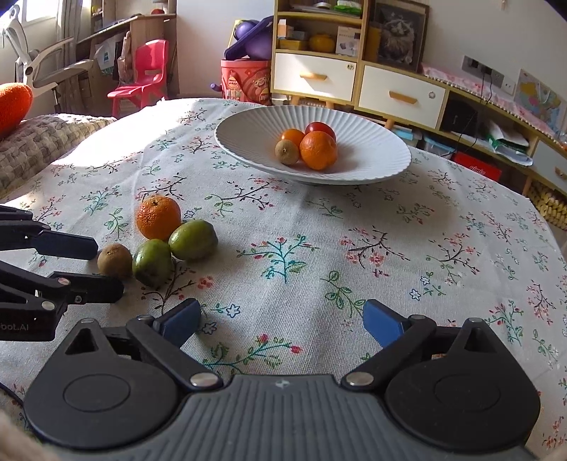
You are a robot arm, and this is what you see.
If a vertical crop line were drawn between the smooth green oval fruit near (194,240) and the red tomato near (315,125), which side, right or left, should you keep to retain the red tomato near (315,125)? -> Right
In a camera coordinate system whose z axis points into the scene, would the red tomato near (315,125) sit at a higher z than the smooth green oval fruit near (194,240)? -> Yes
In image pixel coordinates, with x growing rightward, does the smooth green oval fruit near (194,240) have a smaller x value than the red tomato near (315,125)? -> Yes
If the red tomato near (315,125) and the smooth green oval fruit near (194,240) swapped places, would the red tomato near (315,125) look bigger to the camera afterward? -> Yes
